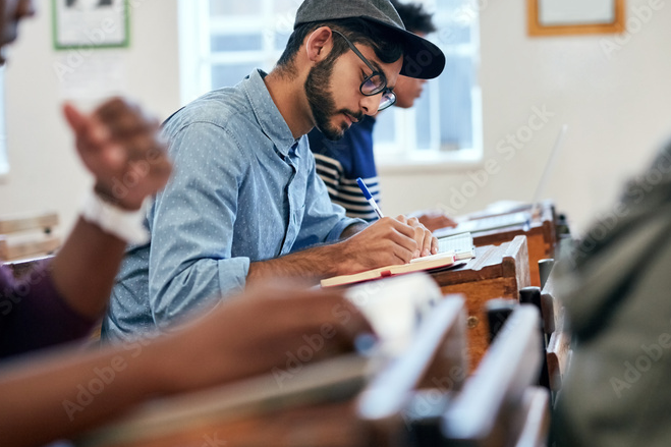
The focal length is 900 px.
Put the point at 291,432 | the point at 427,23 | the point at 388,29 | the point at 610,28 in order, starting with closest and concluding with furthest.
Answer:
1. the point at 291,432
2. the point at 388,29
3. the point at 427,23
4. the point at 610,28

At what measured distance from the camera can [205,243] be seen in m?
1.59

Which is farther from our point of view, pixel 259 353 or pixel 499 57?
pixel 499 57

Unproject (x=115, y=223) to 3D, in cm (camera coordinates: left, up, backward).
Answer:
(22, 0, -90)

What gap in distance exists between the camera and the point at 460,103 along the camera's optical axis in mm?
5305

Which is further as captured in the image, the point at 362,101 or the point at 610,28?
the point at 610,28

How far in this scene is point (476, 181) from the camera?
5195 millimetres

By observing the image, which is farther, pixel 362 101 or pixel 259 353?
pixel 362 101

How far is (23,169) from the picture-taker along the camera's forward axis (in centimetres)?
556

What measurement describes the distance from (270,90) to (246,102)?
4.1 inches

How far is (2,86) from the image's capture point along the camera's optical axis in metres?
5.57

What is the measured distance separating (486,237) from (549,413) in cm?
106

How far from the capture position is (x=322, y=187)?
224cm

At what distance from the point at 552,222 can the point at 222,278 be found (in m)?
1.42

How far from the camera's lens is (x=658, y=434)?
70 cm

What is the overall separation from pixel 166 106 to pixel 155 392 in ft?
16.1

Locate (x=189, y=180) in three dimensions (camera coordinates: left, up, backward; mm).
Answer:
(263, 78, -1640)

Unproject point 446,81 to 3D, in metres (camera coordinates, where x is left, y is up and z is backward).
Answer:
(-0.66, 0.84, -5.31)

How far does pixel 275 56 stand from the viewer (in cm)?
548

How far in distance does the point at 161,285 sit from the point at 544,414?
2.82ft

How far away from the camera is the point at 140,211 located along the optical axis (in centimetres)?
89

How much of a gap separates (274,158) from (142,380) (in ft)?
4.21

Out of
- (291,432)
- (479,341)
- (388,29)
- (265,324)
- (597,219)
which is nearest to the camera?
(291,432)
